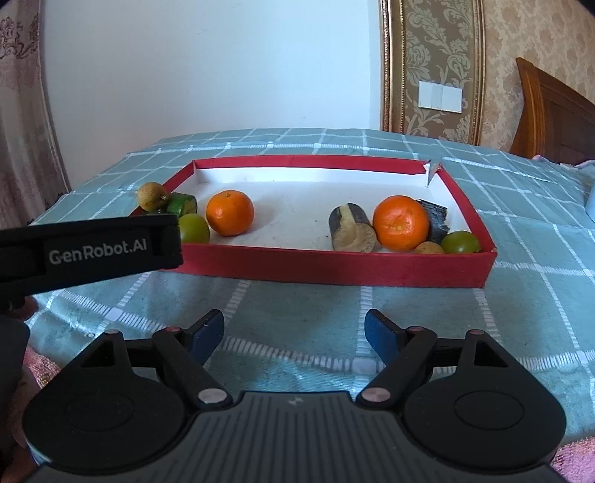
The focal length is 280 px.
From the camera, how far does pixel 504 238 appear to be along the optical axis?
0.233 m

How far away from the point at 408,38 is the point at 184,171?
779 mm

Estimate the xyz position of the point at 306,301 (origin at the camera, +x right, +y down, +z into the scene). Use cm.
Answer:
(0.8, 3.6, 18.5)

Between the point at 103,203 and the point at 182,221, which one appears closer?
the point at 182,221

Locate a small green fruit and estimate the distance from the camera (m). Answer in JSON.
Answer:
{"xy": [459, 242], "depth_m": 0.185}

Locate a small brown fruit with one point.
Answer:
[430,248]

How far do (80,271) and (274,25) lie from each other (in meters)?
0.908

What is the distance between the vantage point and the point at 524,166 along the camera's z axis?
45.6 cm

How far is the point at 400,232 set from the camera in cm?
19.6

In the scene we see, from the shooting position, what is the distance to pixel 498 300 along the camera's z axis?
169 mm

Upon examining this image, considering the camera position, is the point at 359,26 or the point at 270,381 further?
the point at 359,26

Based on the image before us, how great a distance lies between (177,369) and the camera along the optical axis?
2.58 inches

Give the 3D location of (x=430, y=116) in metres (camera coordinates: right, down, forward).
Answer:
(0.443, -0.431, 0.759)

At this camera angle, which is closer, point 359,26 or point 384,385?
point 384,385

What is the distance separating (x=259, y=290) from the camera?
0.195m

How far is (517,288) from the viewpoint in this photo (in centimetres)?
17.6

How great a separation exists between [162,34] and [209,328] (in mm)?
971

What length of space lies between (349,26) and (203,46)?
0.465 metres

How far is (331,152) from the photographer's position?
46.1 cm
